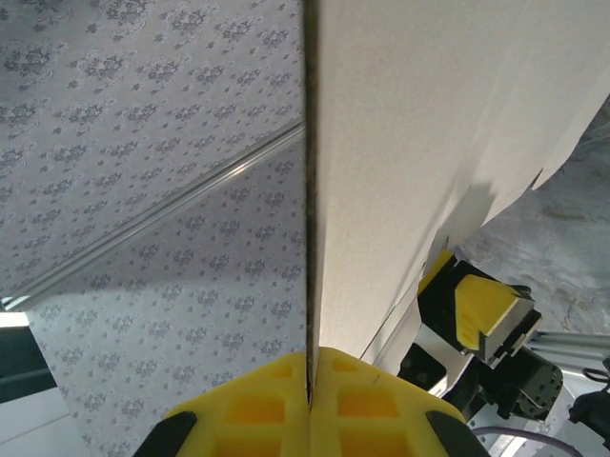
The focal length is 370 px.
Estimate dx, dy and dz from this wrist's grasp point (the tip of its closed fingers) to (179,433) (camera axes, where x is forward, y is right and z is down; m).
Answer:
(-0.035, -0.021, -0.003)

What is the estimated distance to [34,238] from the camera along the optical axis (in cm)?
72.3

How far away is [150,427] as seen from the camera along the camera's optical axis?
31.68 inches

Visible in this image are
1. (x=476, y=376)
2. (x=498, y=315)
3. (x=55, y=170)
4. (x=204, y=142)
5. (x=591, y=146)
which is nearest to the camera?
(x=498, y=315)

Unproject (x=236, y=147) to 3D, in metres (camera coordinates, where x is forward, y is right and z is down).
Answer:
(0.882, -0.165, -0.194)

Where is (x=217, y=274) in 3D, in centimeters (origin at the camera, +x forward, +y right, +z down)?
(88.1, -20.9, 10.8)

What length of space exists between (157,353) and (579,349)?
0.854 meters

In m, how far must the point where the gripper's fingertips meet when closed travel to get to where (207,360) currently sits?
0.819

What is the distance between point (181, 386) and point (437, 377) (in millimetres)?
693

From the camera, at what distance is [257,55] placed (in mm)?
653

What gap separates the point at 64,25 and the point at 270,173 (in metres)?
0.556

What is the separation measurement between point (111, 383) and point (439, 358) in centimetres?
79.5

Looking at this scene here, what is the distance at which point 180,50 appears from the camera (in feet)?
1.794

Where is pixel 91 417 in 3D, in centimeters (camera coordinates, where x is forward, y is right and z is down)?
(81.1, -47.4, 41.6)

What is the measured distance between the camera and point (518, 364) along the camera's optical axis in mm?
368

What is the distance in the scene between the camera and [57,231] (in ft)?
2.455

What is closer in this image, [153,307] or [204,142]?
[204,142]

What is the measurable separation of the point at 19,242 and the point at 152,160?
0.973 ft

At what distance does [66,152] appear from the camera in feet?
1.919

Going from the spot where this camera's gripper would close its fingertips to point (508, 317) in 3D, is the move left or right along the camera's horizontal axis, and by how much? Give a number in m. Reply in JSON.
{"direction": "right", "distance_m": 0.139}

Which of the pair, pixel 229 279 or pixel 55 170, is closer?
pixel 55 170

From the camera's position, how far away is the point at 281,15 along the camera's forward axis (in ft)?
1.982

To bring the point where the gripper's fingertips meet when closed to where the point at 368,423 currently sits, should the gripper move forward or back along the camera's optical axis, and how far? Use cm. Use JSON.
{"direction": "back", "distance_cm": 3.2}

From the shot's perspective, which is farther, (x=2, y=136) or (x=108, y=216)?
(x=108, y=216)

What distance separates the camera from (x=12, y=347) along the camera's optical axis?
8.156 feet

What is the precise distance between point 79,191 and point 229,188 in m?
0.336

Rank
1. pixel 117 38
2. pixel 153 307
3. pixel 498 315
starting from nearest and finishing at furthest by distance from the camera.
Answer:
pixel 498 315 < pixel 117 38 < pixel 153 307
